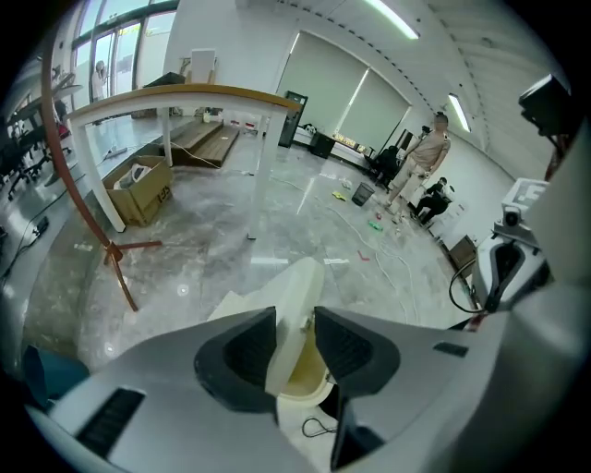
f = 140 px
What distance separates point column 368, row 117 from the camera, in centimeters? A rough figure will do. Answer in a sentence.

Looking through the camera, point column 368, row 117 is about 271 cm away.

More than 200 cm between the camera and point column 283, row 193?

No.

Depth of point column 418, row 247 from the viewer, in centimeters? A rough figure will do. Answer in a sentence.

The estimated depth of point column 418, row 247 from the camera is 184 cm.

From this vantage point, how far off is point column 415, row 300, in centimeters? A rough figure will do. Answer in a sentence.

Point column 415, row 300 has a depth from the camera of 105 cm.

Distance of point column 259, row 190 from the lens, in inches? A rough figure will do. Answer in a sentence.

Relative to the camera, point column 259, row 190 sits at a depth of 25 in.

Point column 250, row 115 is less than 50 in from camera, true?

No.

